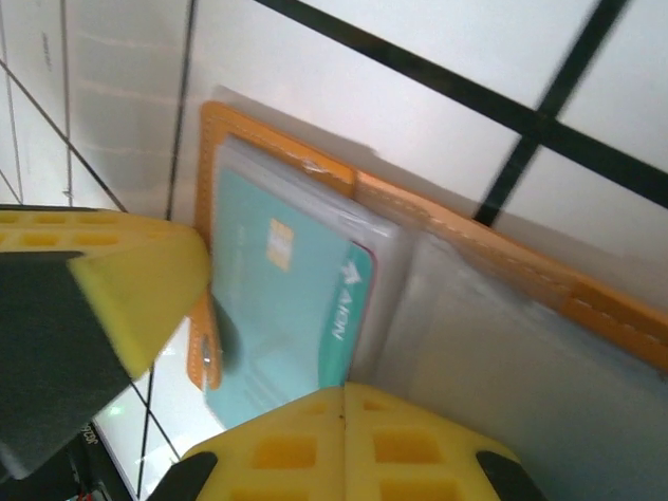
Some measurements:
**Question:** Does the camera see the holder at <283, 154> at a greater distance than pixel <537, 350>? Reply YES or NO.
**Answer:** YES.

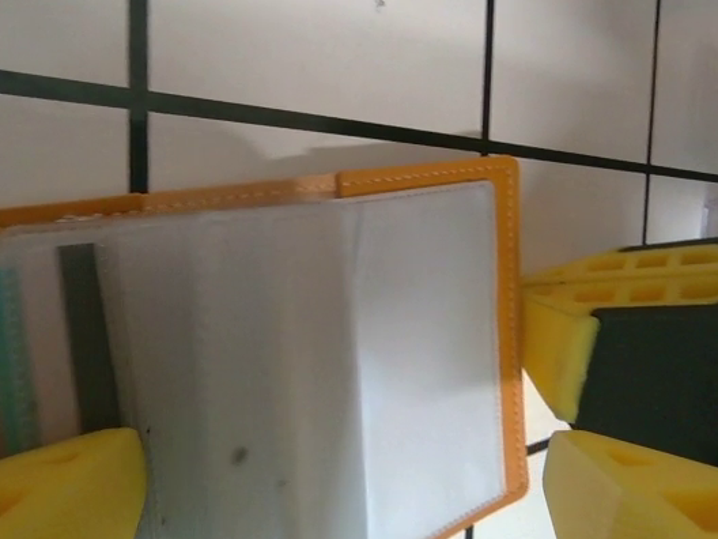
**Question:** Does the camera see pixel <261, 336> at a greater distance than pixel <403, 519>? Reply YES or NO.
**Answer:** NO.

